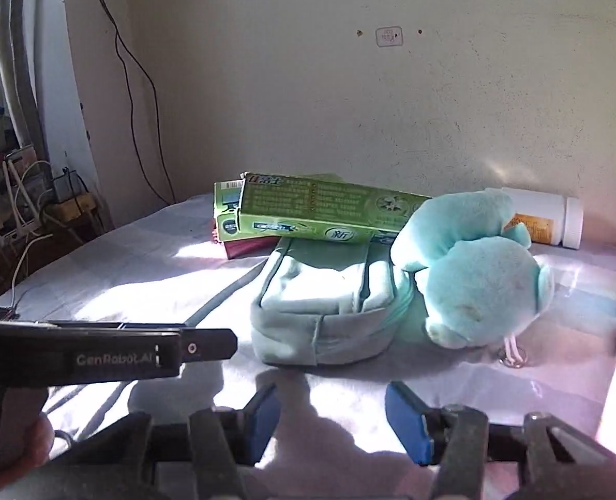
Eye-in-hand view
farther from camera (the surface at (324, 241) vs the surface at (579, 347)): The surface at (324, 241)
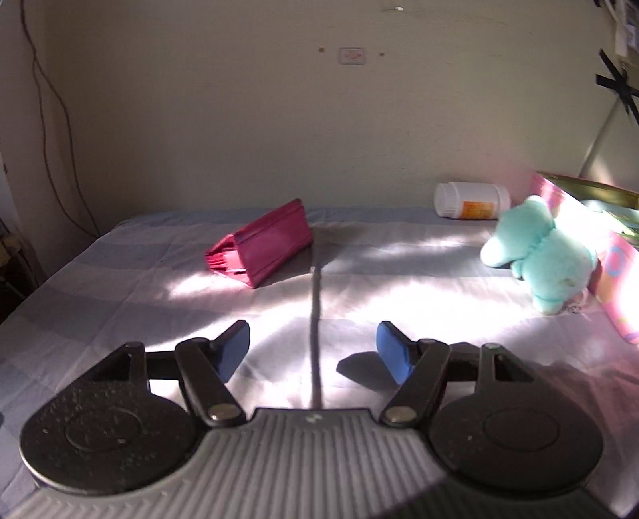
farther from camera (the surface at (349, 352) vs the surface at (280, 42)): The surface at (280, 42)
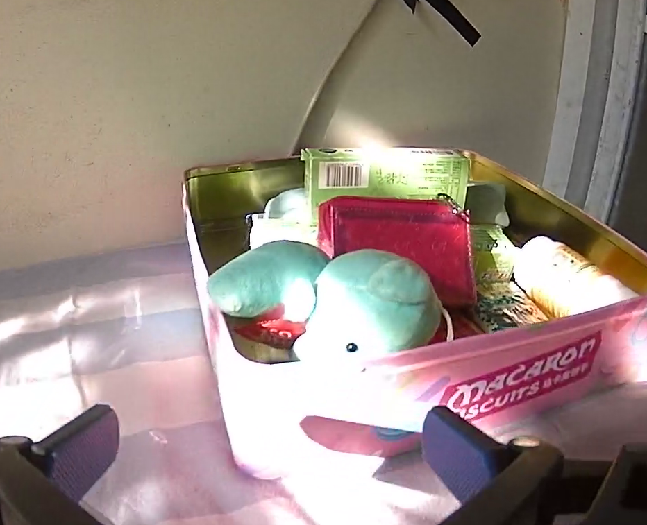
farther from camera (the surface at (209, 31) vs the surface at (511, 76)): The surface at (511, 76)
